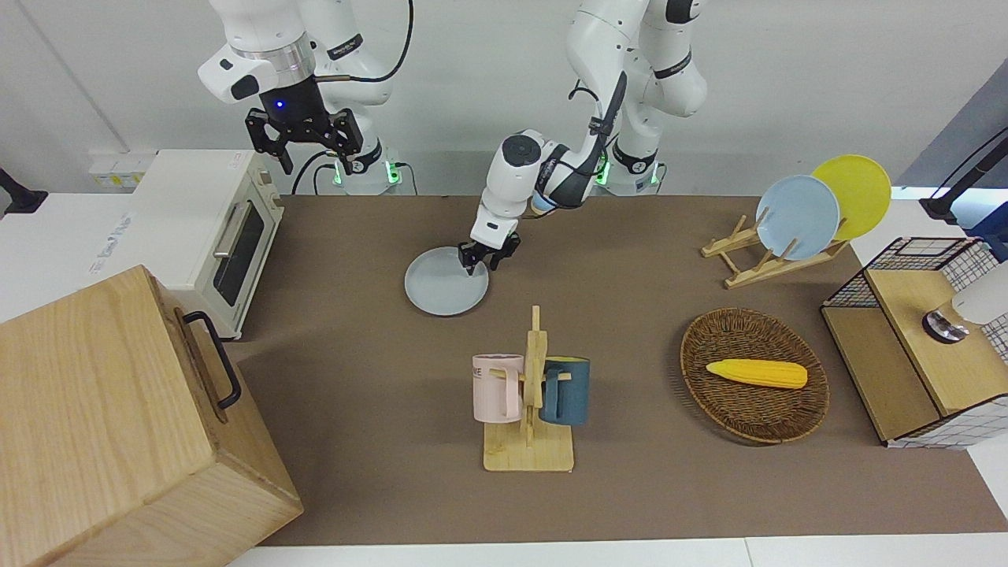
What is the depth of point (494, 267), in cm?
110.9
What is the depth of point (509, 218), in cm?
91.3
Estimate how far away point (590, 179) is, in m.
0.900
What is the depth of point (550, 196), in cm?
92.4
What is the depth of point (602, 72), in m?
0.837
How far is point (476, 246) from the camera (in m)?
1.007
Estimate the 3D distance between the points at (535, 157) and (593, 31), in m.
0.233
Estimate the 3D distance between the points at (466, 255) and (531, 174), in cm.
25.4
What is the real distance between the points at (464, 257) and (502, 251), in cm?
11.3
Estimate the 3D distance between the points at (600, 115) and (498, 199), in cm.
23.6
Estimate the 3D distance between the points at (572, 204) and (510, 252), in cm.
21.2
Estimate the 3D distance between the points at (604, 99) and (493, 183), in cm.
24.5
